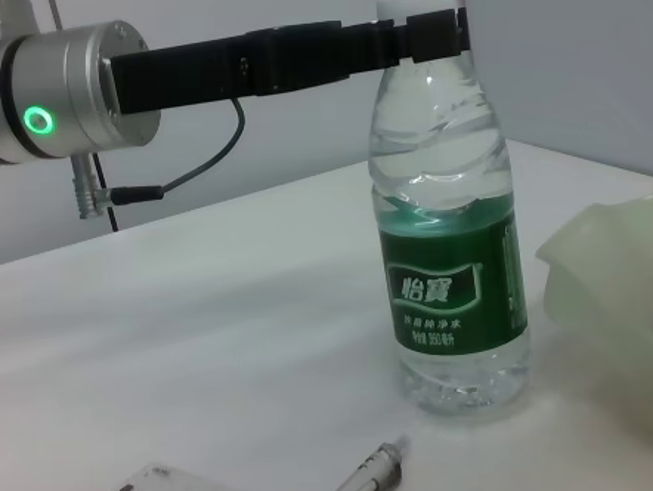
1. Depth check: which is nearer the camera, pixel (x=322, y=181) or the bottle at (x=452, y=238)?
the bottle at (x=452, y=238)
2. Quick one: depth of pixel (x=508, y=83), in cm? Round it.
79 cm
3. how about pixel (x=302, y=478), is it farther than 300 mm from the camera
yes
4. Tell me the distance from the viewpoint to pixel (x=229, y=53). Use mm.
338 mm
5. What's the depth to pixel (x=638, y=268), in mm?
436 mm
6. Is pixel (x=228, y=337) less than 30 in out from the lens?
yes
